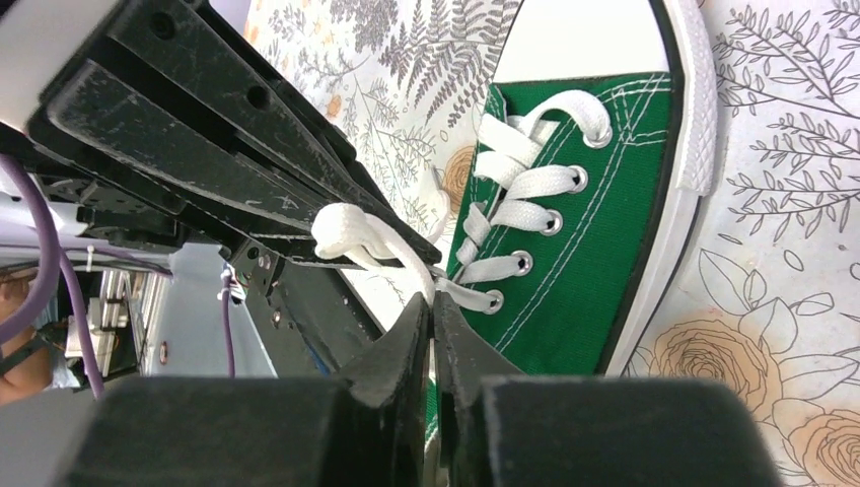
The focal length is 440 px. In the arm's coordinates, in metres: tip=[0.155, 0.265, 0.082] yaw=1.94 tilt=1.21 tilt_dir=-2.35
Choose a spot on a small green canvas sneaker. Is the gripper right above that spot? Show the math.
Small green canvas sneaker: at (589, 183)
Spot straight below the gripper: (481, 302)
Offset right in the picture ≈ 0.038 m
Offset up in the picture ≈ 0.041 m
Picture right, in the arm's axes = (cos(yaw), sin(yaw)) = (cos(1.94), sin(1.94)) = (-0.361, 0.933)
Picture up, in the arm's axes = (-sin(yaw), cos(yaw)) = (-0.933, -0.361)
Move = offset right * picture right + offset up * picture up = 0.038 * (-0.361, 0.933) + 0.041 * (-0.933, -0.361) = (-0.052, 0.021) m
Goal = tip + move = (0.155, 0.265) + (-0.052, 0.021) = (0.103, 0.286) m
Distance to move = sqrt((-0.052)^2 + 0.021^2) = 0.056 m
Lined up (within 0.02 m)? 0.056 >= 0.02, so no
